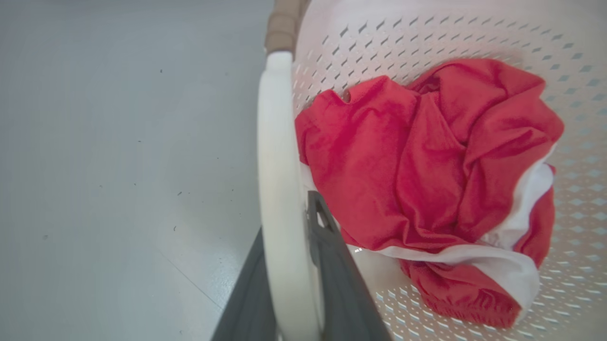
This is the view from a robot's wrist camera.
Q: camera to point column 553, row 133 distance pls
Report lengths in inches. Leave out the unit.
A: 6.2
Q: I want to know how far point column 372, row 66 is from the camera. Report lengths in inches. Leave out the unit.
A: 7.2
Q: Please report the distance between the lens and point column 482, row 178. Report lengths in inches. Leave out the unit.
A: 6.5
Q: Is point column 385, row 254 more than 5.5 in from where the picture was taken? Return a boolean.
A: true
Q: Out of point column 106, row 298 and point column 332, row 69, which is closer in?
A: point column 332, row 69
Q: I want to know how far point column 514, row 275 is from the camera. Report lengths in inches. Leave out the unit.
A: 5.2
